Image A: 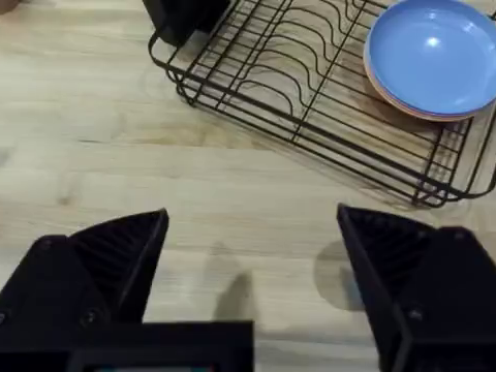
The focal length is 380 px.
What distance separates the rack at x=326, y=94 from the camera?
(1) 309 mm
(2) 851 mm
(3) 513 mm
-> (3) 513 mm
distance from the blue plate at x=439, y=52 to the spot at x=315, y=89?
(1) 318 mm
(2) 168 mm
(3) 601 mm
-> (2) 168 mm
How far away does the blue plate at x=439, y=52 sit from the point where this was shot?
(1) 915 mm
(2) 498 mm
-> (2) 498 mm
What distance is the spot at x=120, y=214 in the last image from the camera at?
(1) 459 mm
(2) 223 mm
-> (1) 459 mm
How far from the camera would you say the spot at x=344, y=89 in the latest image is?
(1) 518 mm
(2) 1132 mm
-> (1) 518 mm
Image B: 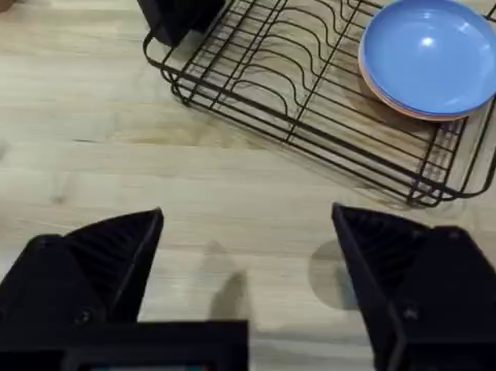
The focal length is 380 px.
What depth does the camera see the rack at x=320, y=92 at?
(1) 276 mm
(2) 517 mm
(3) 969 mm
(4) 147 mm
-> (2) 517 mm
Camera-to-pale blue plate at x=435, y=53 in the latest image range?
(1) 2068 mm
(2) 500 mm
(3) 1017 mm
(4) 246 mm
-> (2) 500 mm
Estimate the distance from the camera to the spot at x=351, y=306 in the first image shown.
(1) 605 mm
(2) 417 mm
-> (2) 417 mm
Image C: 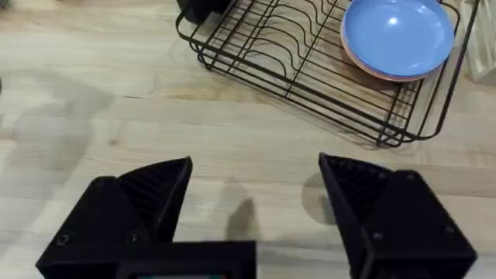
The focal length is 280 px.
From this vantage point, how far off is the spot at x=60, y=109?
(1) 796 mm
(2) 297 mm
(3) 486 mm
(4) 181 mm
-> (3) 486 mm
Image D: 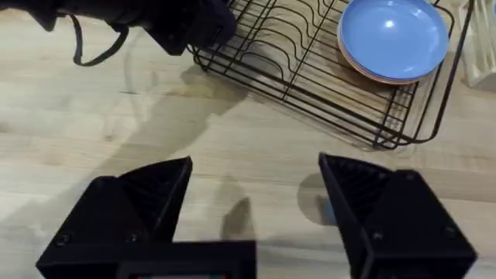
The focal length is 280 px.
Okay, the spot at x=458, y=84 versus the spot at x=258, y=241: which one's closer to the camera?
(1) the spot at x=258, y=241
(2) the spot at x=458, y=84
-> (1) the spot at x=258, y=241
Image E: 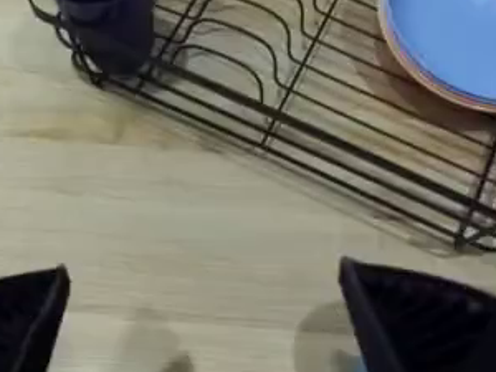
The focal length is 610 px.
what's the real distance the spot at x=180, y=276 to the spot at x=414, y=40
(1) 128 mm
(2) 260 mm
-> (2) 260 mm
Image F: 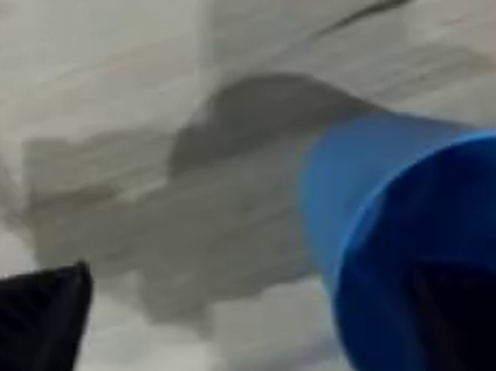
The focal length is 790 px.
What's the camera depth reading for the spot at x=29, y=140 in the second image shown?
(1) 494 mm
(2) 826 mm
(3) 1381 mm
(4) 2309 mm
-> (1) 494 mm
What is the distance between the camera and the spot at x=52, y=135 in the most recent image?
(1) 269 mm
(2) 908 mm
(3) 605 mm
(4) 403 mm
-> (1) 269 mm
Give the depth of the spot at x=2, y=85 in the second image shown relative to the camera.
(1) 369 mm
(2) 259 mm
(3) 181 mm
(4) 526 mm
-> (4) 526 mm
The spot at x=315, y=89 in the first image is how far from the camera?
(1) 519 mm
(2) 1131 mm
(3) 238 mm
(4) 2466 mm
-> (1) 519 mm
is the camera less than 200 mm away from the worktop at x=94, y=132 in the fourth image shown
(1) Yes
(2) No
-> (2) No
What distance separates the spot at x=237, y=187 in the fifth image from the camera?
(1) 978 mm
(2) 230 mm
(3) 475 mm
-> (3) 475 mm
